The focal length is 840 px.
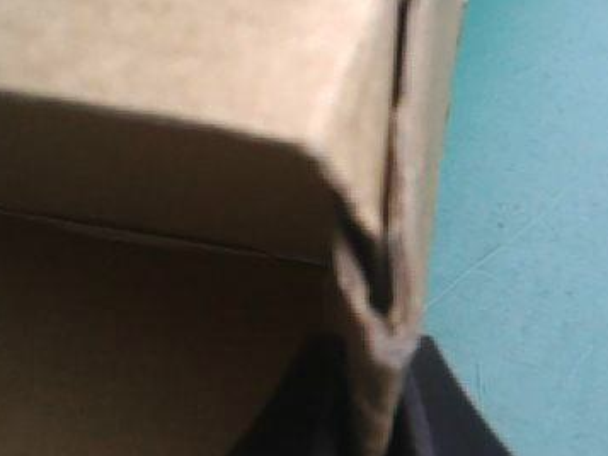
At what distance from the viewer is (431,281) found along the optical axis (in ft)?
0.883

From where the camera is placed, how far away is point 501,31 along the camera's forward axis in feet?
1.078

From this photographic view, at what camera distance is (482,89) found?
1.025 feet

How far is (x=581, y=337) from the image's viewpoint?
0.258m

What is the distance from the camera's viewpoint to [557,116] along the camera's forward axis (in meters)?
0.306

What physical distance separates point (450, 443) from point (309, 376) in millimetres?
22

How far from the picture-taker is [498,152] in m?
0.296

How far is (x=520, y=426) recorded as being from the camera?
0.801ft

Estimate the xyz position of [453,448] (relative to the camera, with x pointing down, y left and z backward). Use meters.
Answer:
(0.023, -0.016, -0.088)

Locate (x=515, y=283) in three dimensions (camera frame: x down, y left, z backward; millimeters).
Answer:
(18, -68, -268)

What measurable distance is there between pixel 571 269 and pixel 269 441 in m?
0.202

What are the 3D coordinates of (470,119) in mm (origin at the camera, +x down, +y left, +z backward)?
(-40, -61, -304)

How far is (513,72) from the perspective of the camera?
31.7cm

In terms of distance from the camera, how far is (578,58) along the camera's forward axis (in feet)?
1.054
